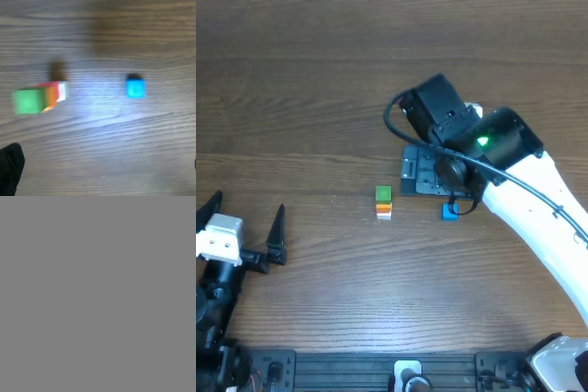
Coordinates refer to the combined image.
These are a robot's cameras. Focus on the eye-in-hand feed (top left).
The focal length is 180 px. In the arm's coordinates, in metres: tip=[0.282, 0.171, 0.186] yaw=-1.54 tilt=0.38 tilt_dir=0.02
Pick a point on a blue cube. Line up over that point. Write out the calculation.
Blue cube: pixel (135, 87)
Going straight down, the gripper lands at: (118, 91)
Offset right in the picture ~ 0.025 m
Offset up in the picture ~ 0.009 m
Picture right, in the arm's axes = (cos(yaw), sin(yaw)) = (cos(-1.54), sin(-1.54)) = (0.031, -1.000)
Picture up, in the arm's axes = (-sin(yaw), cos(yaw)) = (1.000, 0.031)
Move = offset right * picture right + offset up * picture up = 0.025 * (0.031, -1.000) + 0.009 * (1.000, 0.031) = (0.010, -0.025) m
Target = tip + move = (0.282, 0.171) + (0.010, -0.025) = (0.292, 0.146) m
Distance to move = sqrt(0.010**2 + (-0.025)**2) = 0.027 m
Already lined up (within 0.02 m)? 0.027 >= 0.02, so no
